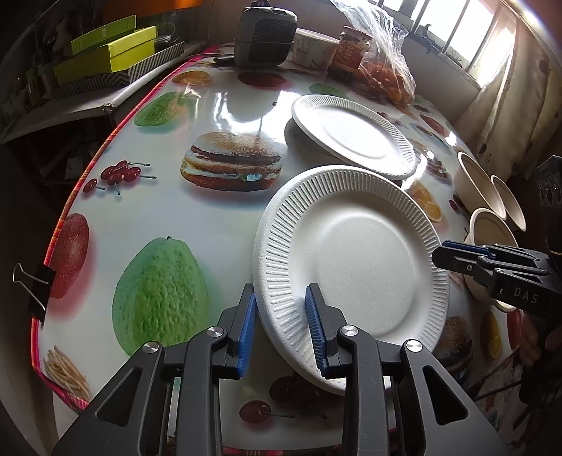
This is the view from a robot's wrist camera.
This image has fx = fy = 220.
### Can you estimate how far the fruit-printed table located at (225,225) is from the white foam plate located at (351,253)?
3.8 inches

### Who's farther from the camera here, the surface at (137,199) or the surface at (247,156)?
the surface at (247,156)

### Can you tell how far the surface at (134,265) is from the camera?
5.1 inches

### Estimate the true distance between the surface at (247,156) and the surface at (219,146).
1.2 inches

